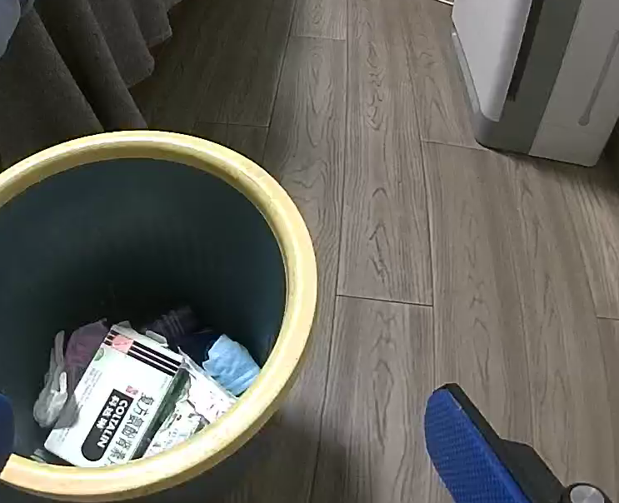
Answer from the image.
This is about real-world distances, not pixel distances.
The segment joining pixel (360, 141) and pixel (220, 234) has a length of 45.0 cm.
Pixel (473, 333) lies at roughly 58.3 cm from the camera.
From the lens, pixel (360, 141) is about 78.2 cm away.
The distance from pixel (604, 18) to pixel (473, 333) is 47.4 cm.
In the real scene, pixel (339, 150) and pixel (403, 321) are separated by 29.8 cm, point to point.
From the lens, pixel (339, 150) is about 76.5 cm away.
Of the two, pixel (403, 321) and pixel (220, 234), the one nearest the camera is pixel (220, 234).
